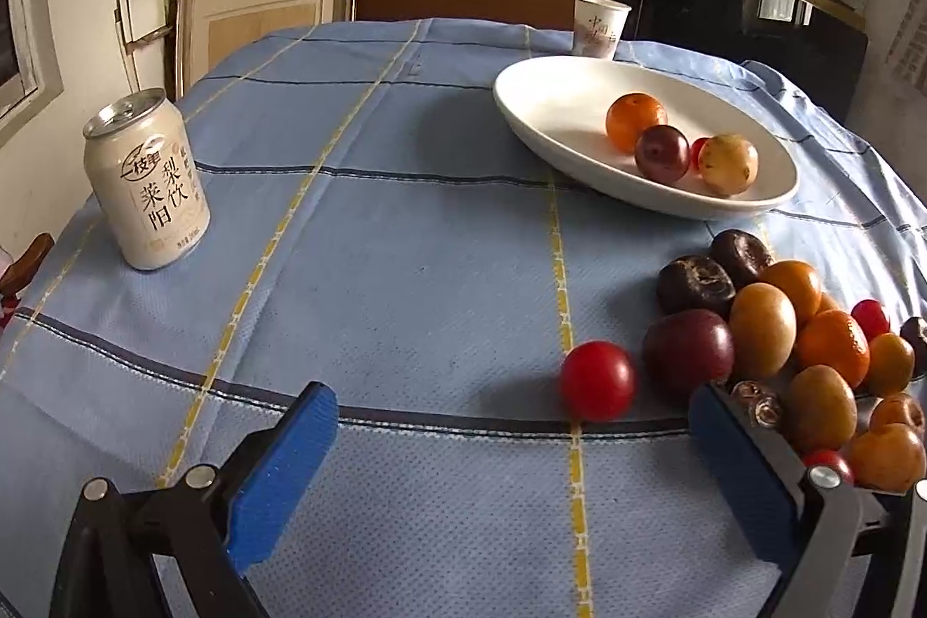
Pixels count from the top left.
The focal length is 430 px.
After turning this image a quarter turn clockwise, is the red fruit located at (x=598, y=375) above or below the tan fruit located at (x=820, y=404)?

Above

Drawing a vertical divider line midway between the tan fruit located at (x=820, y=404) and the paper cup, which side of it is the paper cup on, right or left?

Left

